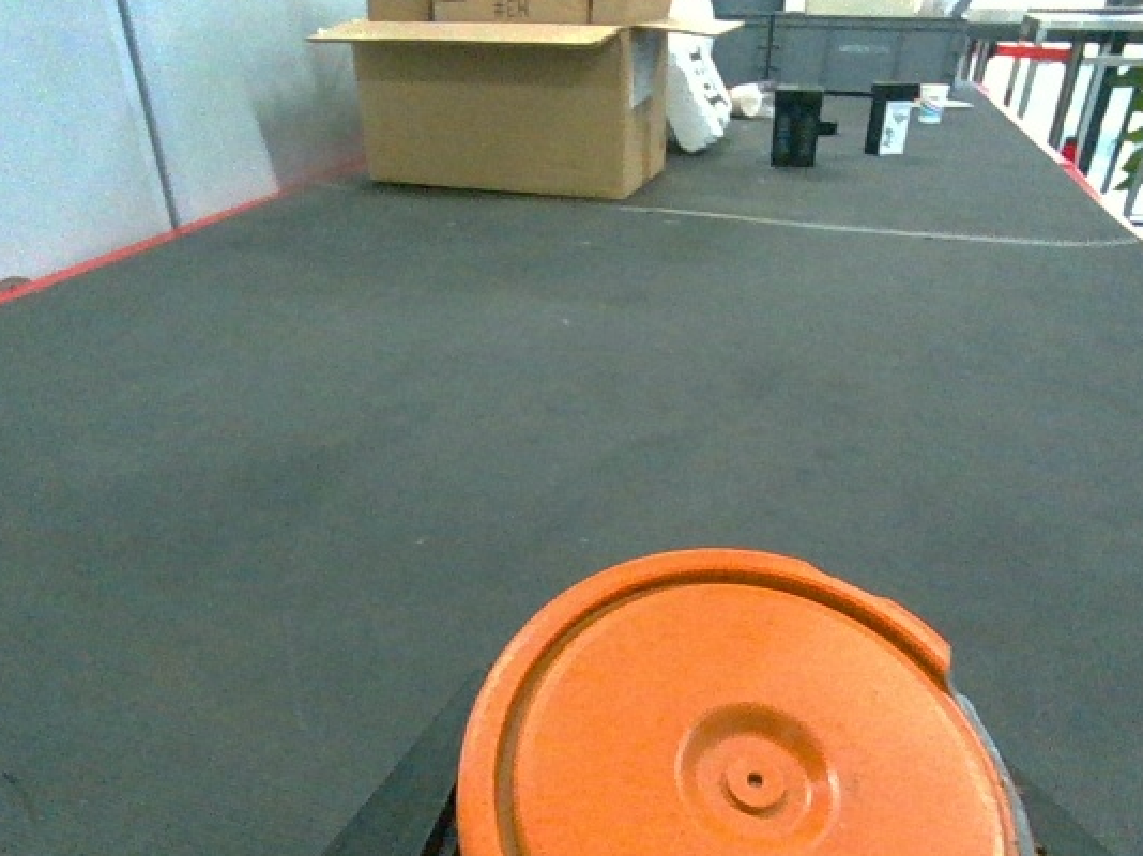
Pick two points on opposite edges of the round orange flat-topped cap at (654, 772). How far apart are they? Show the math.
Physical size ~ 4.5 cm
Opposite edges: (461, 772), (998, 772)
Size in pixels = 998 - 461 = 537 px
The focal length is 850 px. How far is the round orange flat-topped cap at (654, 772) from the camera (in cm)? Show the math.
Depth = focal length * physical size / size in pixels = 850 * 4.5 / 537 = 7.1 cm
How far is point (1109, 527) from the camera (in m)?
0.57
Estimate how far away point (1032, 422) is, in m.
0.70
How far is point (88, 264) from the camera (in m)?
1.09
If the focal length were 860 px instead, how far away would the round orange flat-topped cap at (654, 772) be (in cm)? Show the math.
Depth = focal length * physical size / size in pixels = 860 * 4.5 / 537 = 7.2 cm
